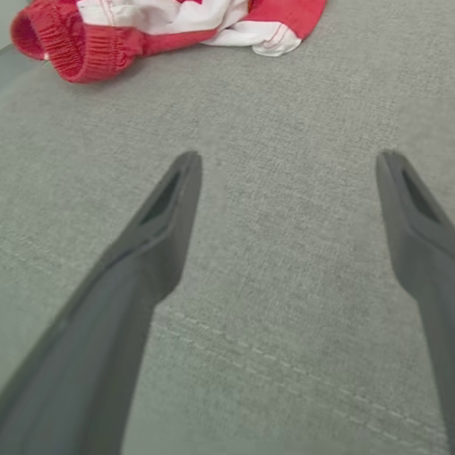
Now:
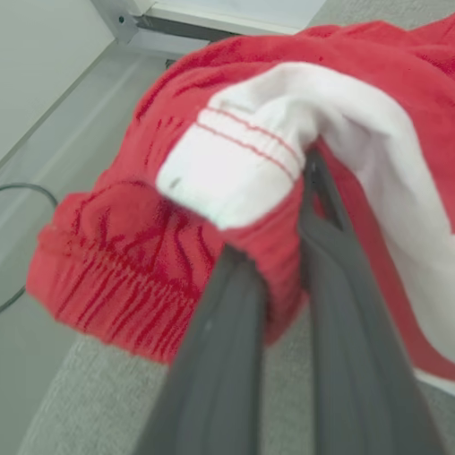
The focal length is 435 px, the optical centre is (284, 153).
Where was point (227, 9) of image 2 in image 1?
hidden
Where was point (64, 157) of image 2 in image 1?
out of view
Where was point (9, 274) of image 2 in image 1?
out of view
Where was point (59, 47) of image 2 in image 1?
out of view
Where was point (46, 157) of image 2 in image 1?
out of view
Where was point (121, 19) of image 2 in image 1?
hidden
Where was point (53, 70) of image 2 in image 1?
out of view
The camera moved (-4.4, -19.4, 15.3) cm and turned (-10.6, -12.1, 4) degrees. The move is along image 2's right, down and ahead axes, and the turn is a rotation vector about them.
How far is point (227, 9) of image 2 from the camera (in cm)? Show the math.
In image 1: hidden, so can't triangulate
Depth ≈ 66.0 cm
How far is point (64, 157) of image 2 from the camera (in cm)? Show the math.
In image 1: out of view, so can't triangulate
Depth ≈ 75.1 cm
